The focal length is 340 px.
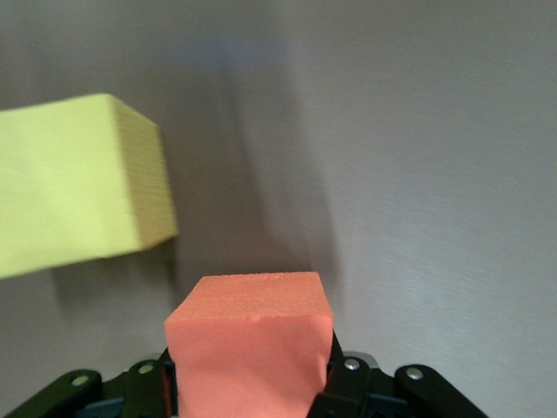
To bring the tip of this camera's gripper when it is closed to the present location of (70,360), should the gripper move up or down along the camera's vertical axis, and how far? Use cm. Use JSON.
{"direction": "down", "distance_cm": 2.7}

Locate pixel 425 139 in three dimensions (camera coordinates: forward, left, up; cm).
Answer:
(16.7, -7.2, 3.5)

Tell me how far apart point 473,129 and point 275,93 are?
10.0 centimetres

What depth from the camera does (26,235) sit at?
120 millimetres

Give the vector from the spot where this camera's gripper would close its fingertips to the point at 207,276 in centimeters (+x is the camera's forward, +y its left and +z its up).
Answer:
(1.0, 2.7, 2.6)

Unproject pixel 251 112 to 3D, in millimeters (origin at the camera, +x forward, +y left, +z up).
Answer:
(174, 15, 51)

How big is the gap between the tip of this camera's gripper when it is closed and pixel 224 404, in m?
0.05

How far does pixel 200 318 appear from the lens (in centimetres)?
11.5

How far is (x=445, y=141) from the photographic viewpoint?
0.17m

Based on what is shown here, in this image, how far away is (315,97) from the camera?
0.17 meters

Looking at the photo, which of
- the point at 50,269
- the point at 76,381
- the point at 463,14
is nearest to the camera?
the point at 76,381

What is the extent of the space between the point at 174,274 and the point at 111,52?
0.12 m

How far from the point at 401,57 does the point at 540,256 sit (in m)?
0.12

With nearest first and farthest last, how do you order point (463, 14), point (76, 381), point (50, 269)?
point (76, 381), point (463, 14), point (50, 269)

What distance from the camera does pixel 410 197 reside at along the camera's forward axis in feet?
0.56

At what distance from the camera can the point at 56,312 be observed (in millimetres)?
190

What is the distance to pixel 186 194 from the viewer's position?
0.589 ft

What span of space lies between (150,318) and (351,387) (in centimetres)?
12.5

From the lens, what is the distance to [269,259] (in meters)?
0.18

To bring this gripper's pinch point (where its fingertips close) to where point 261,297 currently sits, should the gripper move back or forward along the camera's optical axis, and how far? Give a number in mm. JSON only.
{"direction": "back", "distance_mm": 29}

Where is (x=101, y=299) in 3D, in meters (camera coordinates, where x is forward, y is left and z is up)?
(0.187, 0.100, -0.050)

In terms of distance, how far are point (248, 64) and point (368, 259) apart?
0.387 ft

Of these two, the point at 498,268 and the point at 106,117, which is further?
the point at 498,268

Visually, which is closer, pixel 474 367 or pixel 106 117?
pixel 106 117

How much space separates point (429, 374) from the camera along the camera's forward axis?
0.341 ft

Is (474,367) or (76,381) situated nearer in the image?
(76,381)

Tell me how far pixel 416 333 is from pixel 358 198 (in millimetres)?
78
